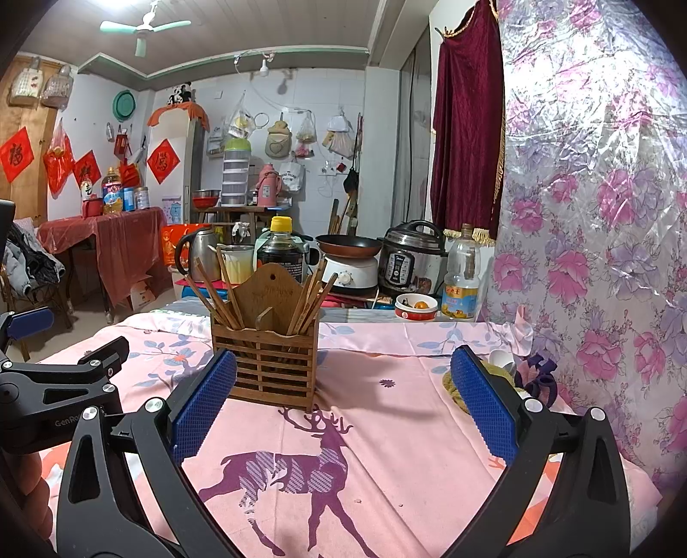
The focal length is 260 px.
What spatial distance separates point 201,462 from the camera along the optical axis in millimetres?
204

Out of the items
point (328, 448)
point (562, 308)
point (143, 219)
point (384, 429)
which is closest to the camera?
point (328, 448)

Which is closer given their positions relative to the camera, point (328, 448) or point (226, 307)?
point (328, 448)

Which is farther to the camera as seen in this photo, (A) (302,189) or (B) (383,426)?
(A) (302,189)

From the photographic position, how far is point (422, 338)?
0.583 m

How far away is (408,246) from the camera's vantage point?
0.930 m

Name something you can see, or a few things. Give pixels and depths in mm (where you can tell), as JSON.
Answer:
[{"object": "soy sauce bottle", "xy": [280, 253], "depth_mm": 382}, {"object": "slatted wooden utensil holder", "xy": [267, 362], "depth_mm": 328}, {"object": "floral foil wall", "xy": [601, 215]}]

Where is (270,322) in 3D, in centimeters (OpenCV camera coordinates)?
(-10.6, 6.9, 36.6)

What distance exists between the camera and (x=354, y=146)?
224.4 centimetres

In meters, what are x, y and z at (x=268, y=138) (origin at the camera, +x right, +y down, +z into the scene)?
(-0.719, -1.288, 2.195)

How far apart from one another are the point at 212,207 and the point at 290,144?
0.921m

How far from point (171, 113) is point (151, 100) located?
0.773 m

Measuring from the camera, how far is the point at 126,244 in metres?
1.373

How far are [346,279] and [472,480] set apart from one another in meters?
0.760

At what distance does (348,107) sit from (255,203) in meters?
1.256

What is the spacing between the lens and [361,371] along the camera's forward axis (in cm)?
44.5

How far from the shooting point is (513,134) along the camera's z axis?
0.515m

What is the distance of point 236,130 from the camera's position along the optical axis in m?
2.155
